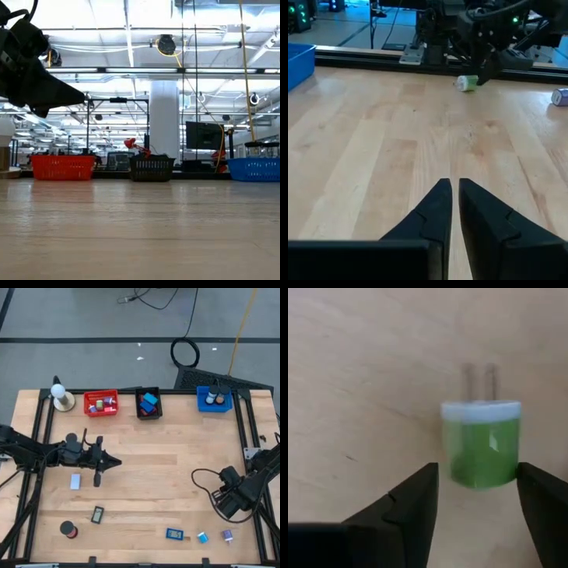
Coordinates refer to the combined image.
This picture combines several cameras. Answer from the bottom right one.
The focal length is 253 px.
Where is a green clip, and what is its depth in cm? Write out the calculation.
Position in the image: (481, 447)
Opposite edges: (443, 426), (519, 426)
Apparent span = 519 - 443 = 76 px
Physical span ≈ 3.3 cm
Depth = focal length × physical span / apparent span = 253 × 3.3 / 76 = 11.0 cm
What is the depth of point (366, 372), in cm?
11.6
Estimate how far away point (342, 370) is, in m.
0.114
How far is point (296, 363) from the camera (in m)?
0.110
